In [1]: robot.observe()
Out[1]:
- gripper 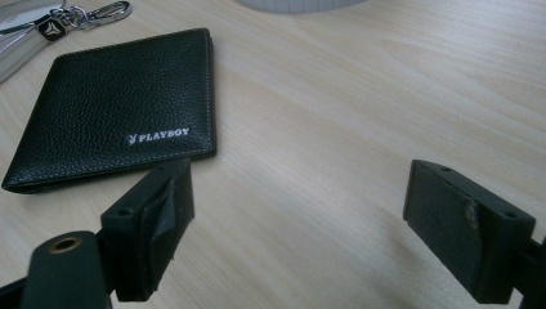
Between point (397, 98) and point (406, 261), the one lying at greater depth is point (397, 98).
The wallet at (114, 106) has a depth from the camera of 16.2 centimetres.
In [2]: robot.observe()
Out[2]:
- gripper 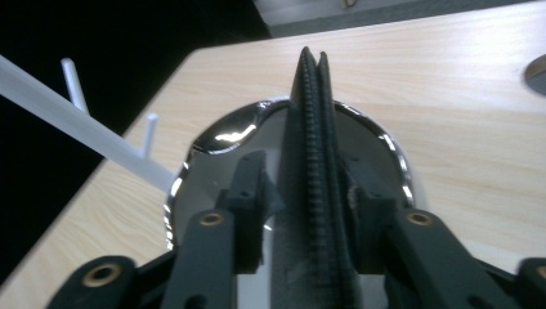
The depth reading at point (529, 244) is 15.3 centimetres.
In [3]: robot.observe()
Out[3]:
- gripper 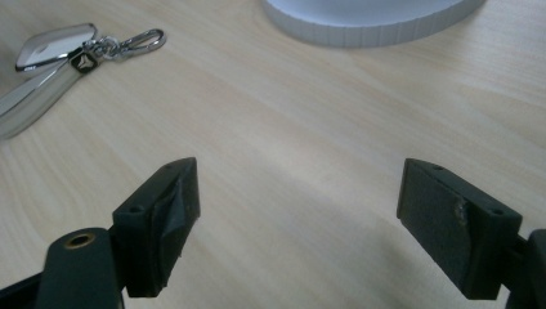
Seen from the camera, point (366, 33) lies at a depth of 17.1 centimetres.
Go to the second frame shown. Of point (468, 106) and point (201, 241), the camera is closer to point (201, 241).
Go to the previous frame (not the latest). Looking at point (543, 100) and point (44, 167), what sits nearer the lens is point (543, 100).
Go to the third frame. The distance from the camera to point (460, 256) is 6.9 centimetres.
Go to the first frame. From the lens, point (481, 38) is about 15.8 centimetres away.
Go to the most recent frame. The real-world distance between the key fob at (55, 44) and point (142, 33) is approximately 7.6 centimetres.
